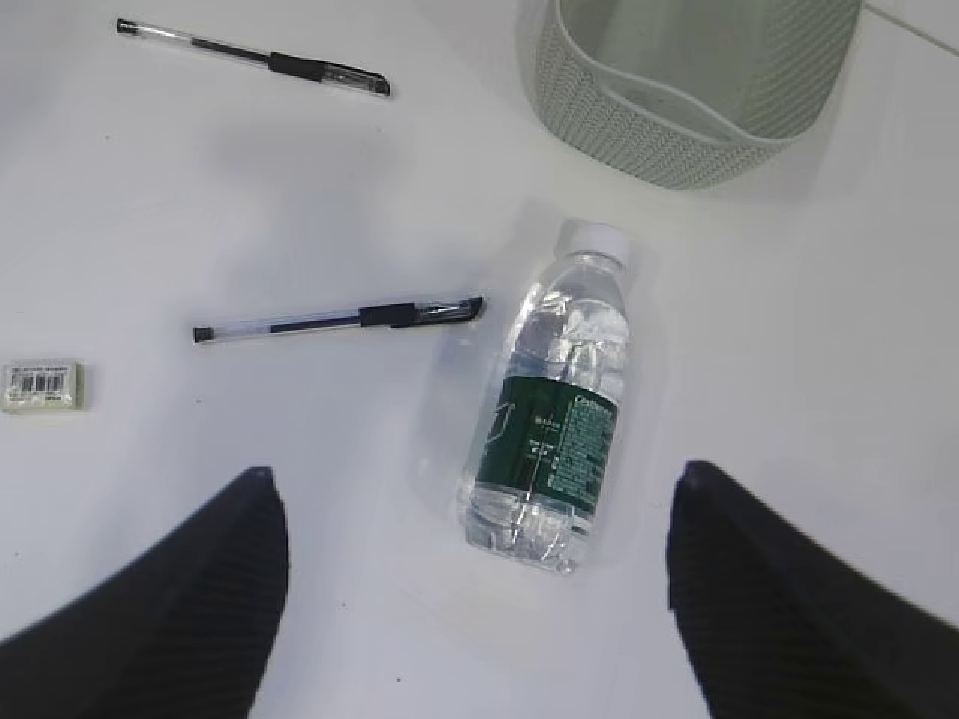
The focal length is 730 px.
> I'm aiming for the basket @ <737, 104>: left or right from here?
right
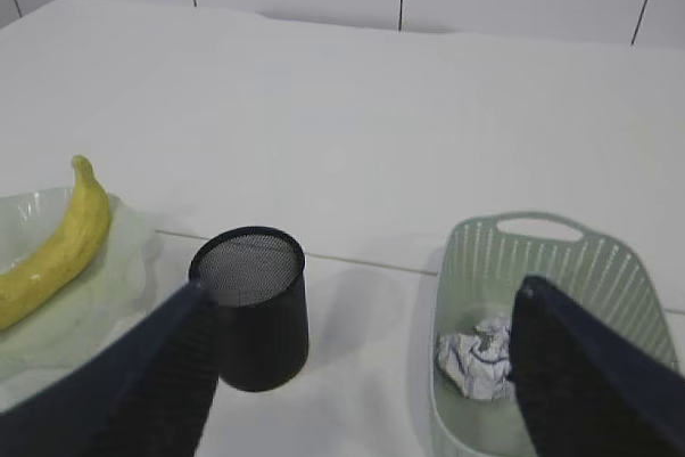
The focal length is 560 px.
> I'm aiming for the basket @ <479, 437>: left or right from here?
right
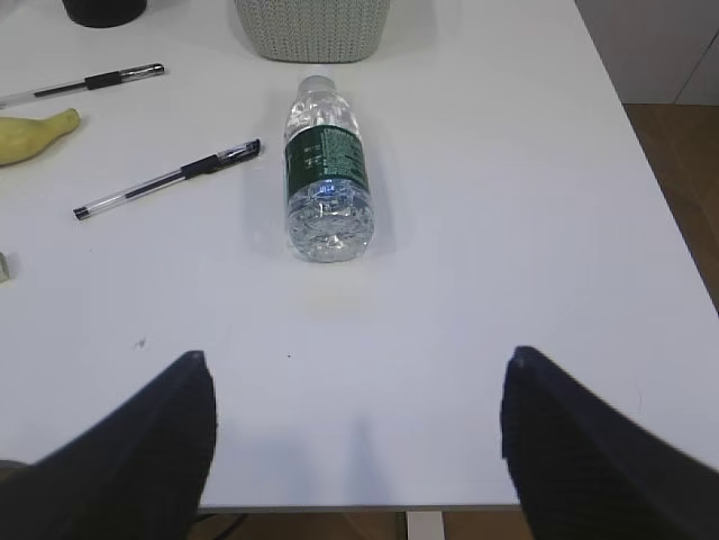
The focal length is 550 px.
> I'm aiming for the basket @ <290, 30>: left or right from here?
left
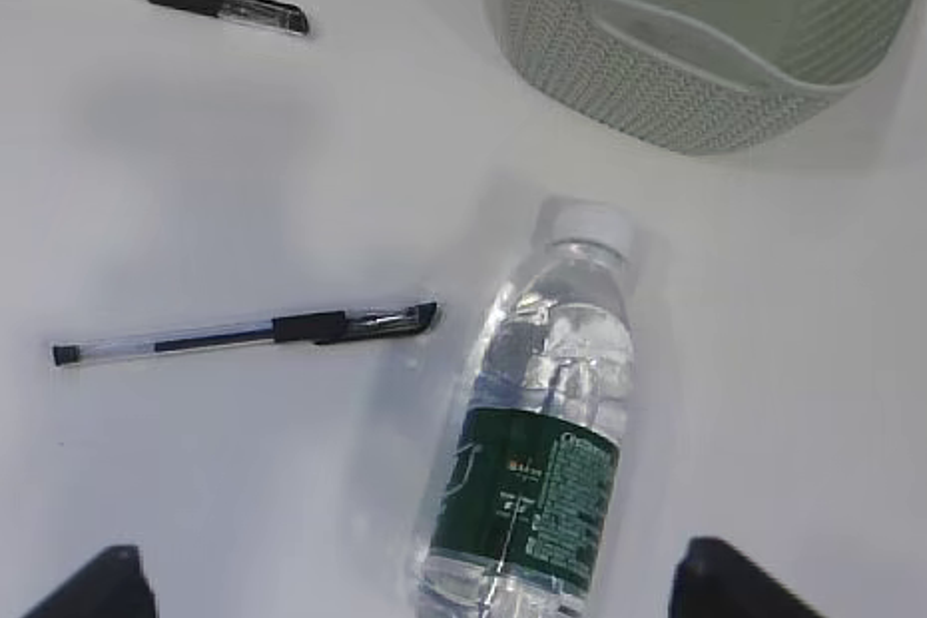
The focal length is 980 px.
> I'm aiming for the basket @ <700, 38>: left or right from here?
right
